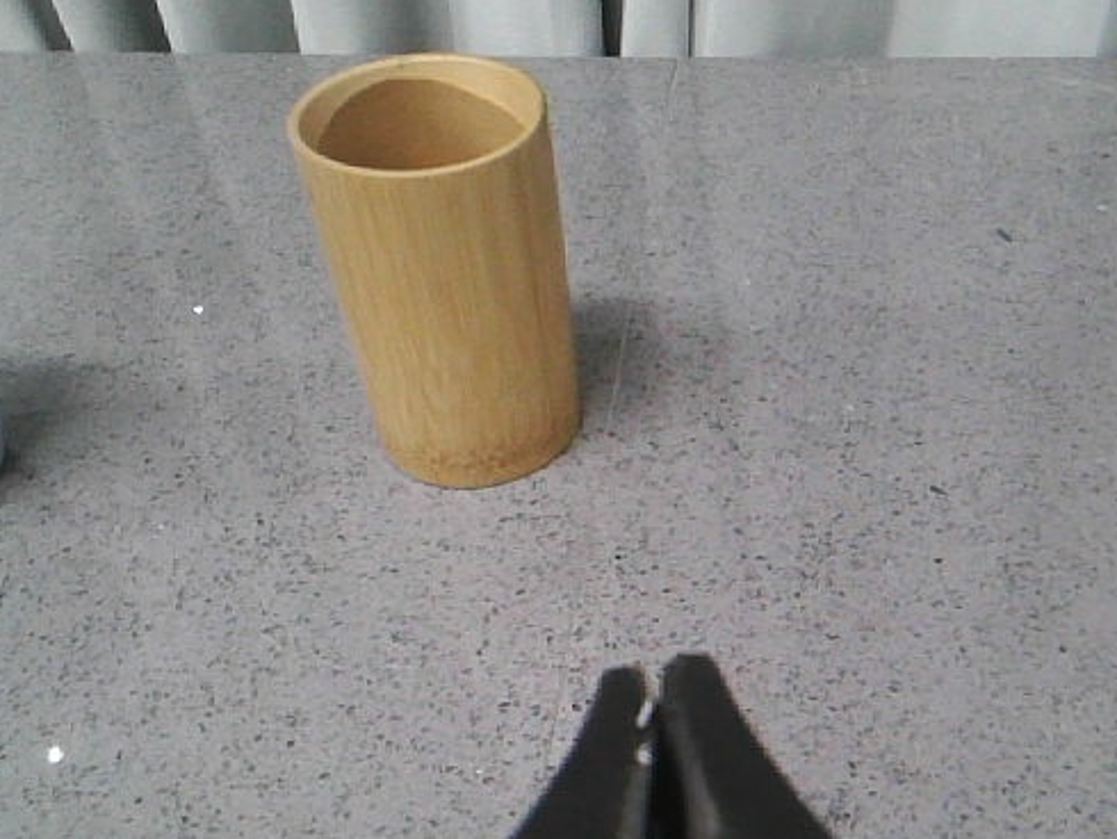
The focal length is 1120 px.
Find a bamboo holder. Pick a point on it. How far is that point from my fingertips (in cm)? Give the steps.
Where the fingertips would meet: pixel (680, 749), depth: about 11.7 cm
Bamboo holder: pixel (422, 149), depth: about 39.4 cm
Ahead = object depth - fingertip depth = 39.4 - 11.7 = 27.7 cm
Right of the fingertips: about -8.3 cm
Down from the fingertips: about -13.4 cm
Distance = sqrt(ahead^2 + right^2 + down^2) = sqrt(27.7^2 + (-8.3)^2 + (-13.4)^2) = 31.9 cm
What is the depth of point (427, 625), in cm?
36.5
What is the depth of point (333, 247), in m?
0.344
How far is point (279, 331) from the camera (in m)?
0.484
